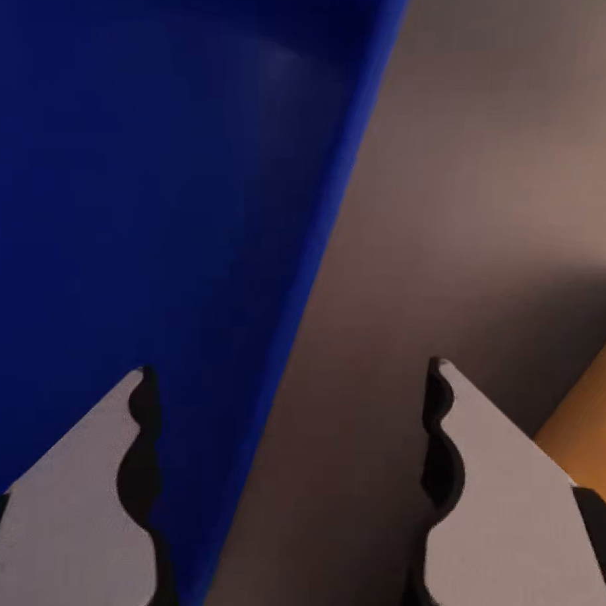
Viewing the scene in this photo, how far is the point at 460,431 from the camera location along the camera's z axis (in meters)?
0.10

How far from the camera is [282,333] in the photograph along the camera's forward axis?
218mm

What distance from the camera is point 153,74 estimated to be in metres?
0.22

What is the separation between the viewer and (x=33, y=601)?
0.211 ft

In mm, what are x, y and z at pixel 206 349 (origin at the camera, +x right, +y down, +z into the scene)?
(-40, 23, 221)

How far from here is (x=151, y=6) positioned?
21.6 cm

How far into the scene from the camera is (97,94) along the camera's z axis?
0.723 feet

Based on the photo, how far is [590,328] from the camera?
0.21 metres

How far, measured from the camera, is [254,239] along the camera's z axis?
217 mm

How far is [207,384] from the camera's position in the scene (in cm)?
22.2
